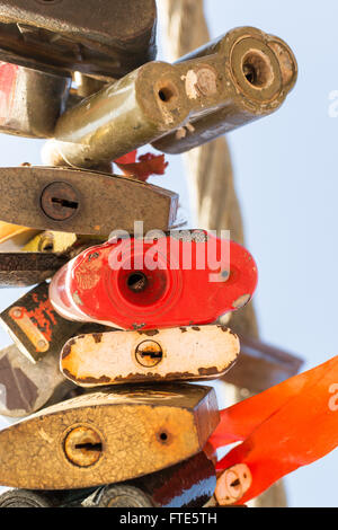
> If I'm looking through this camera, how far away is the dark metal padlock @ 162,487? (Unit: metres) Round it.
0.28 metres
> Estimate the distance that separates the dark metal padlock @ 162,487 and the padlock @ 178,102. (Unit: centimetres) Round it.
10 centimetres
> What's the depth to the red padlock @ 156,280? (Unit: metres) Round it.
0.31 metres
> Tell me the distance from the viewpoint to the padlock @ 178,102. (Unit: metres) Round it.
0.29 metres
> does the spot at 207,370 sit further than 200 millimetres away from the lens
yes
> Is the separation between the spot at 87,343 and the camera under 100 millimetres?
no
